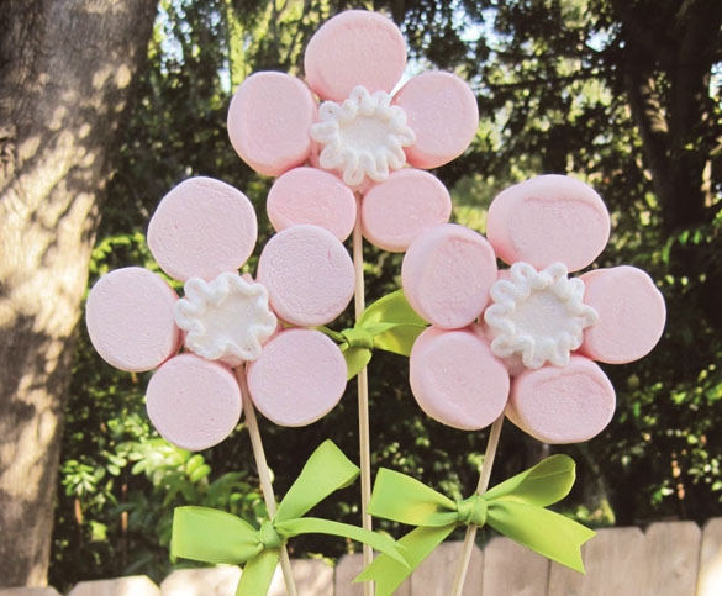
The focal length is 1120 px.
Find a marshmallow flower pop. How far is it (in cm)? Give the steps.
Position in the image: (357, 148)
Endpoints: (347, 15), (367, 592)
Size in pixels = √((367 − 347)² + (592 − 15)²) = 577 px
Real size ≈ 17.9 cm
Depth = focal length × real size / size in pixels = 1120 × 17.9 / 577 = 34.7 cm
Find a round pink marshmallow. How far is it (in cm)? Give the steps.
Position in the image: (548, 222)
Endpoints: (486, 222), (609, 223)
Size in pixels = √((609 − 486)² + (223 − 222)²) = 123 px
Real size ≈ 3.6 cm
Depth = focal length × real size / size in pixels = 1120 × 3.6 / 123 = 32.8 cm
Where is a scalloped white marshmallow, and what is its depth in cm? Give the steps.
Position in the image: (537, 315)
Endpoints: (488, 332), (583, 298)
Size in pixels = √((583 − 488)² + (332 − 298)²) = 101 px
Real size ≈ 2.9 cm
Depth = focal length × real size / size in pixels = 1120 × 2.9 / 101 = 32.2 cm
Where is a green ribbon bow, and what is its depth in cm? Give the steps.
Position in the image: (379, 331)
Endpoints: (343, 352), (414, 311)
Size in pixels = √((414 − 343)² + (352 − 311)²) = 82 px
Real size ≈ 2.6 cm
Depth = focal length × real size / size in pixels = 1120 × 2.6 / 82 = 35.5 cm
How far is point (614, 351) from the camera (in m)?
0.332
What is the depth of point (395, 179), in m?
0.350
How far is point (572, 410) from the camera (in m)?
0.330
